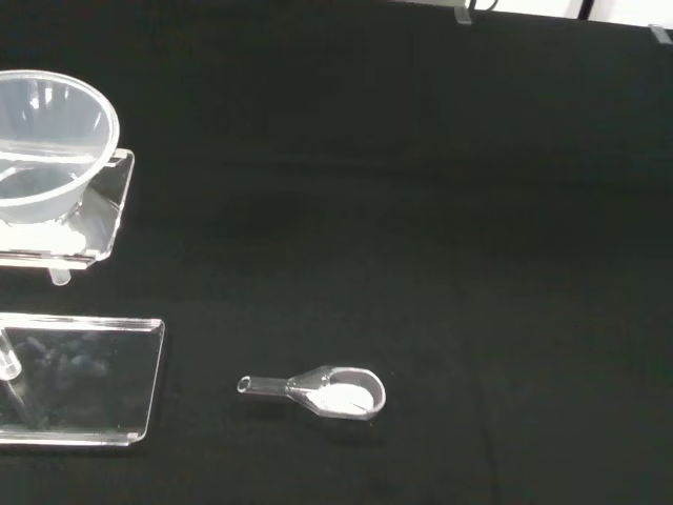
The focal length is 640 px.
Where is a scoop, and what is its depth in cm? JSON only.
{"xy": [327, 392], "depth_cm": 47.0}
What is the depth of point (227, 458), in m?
0.44
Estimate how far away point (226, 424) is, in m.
0.45
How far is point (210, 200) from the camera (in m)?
0.59
